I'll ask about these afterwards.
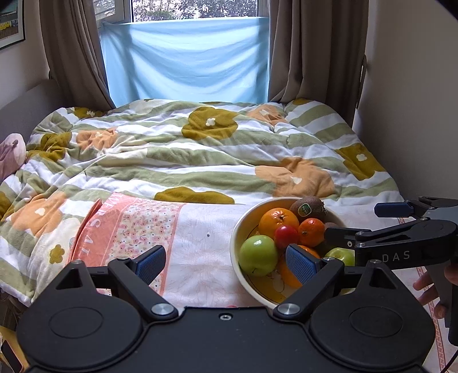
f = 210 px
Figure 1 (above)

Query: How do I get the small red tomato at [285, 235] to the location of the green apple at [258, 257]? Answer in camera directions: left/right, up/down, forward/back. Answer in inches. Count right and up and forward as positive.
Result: [-1.4, -1.0, -0.2]
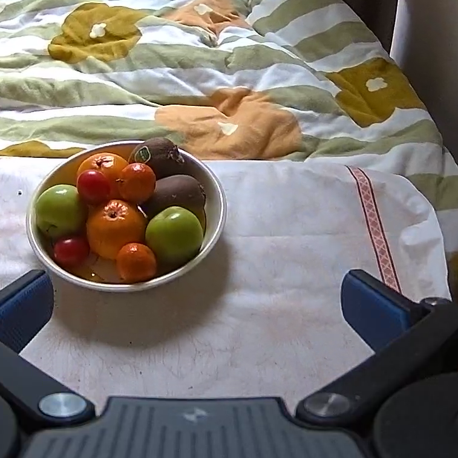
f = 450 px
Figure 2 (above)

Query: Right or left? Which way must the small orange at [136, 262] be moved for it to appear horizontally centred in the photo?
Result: right
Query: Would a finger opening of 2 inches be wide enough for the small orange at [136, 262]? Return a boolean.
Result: True
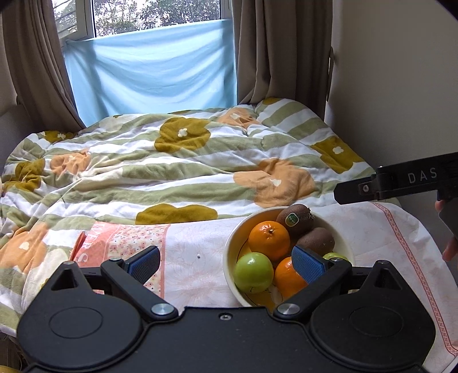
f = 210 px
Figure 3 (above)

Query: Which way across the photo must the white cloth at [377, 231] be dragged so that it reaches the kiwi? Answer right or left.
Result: left
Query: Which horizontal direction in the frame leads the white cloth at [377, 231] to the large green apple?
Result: left
